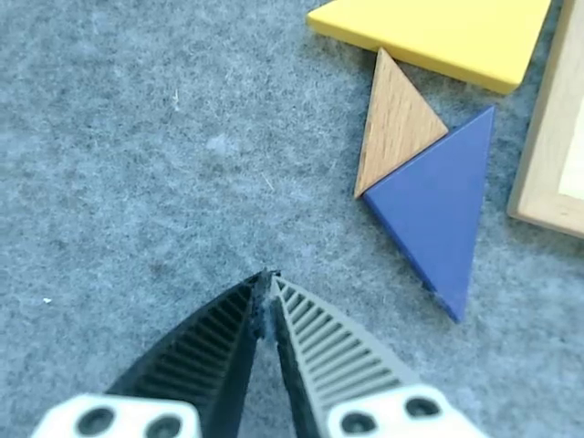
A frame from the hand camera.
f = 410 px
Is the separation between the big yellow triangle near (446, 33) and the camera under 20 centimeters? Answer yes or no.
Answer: yes
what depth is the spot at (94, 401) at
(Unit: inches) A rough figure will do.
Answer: Estimated at 3 inches.
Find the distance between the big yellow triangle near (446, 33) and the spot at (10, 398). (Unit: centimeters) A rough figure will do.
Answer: Close to 18 centimeters.
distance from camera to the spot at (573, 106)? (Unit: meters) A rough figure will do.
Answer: The spot at (573, 106) sits about 0.12 meters away.
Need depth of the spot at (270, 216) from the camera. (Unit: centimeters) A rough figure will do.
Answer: Approximately 13 centimeters.
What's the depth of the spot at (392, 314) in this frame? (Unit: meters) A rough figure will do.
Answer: Roughly 0.13 meters.
